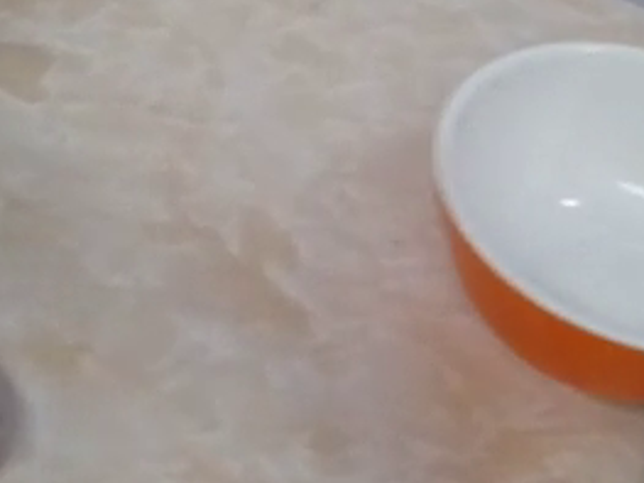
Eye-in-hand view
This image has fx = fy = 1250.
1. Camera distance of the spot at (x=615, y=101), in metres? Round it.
About 0.36 m from the camera.
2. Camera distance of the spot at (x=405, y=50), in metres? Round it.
About 0.44 m from the camera.
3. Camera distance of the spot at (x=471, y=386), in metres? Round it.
About 0.34 m from the camera.
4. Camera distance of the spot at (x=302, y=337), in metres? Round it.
About 0.34 m from the camera.
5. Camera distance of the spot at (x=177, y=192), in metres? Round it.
About 0.38 m from the camera.
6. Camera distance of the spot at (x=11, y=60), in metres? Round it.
About 0.41 m from the camera.
